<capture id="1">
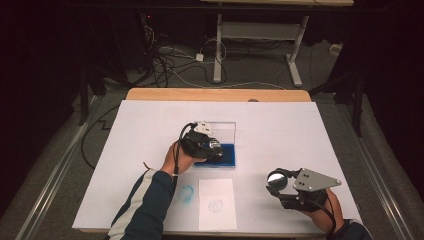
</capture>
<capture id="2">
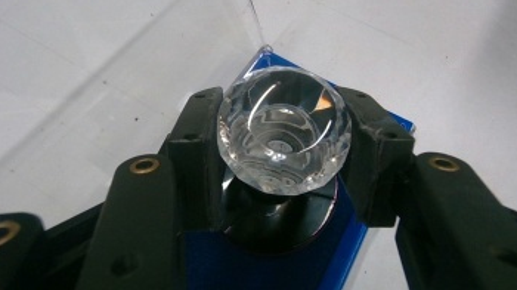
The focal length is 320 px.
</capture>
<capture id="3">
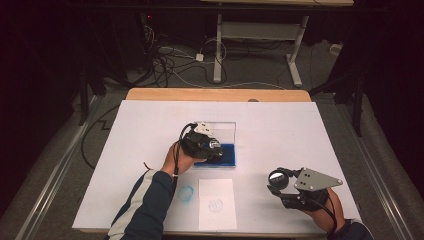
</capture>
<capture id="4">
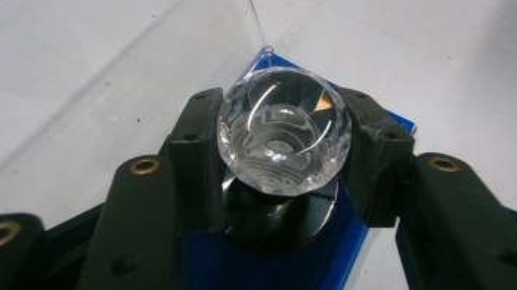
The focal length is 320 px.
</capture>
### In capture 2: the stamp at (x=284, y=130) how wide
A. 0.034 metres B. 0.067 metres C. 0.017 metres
A

